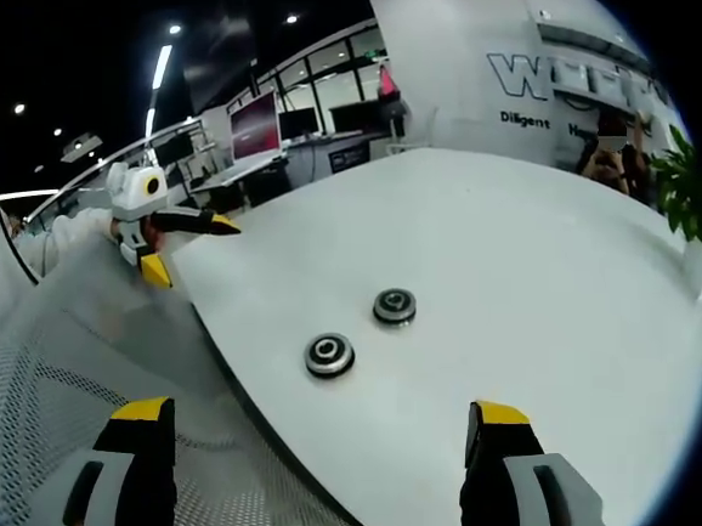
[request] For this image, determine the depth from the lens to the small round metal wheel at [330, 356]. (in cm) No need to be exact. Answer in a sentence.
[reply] The range from the camera to the small round metal wheel at [330, 356] is 20cm.
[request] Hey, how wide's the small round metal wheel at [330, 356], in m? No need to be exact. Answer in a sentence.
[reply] The true width of the small round metal wheel at [330, 356] is 0.04m.
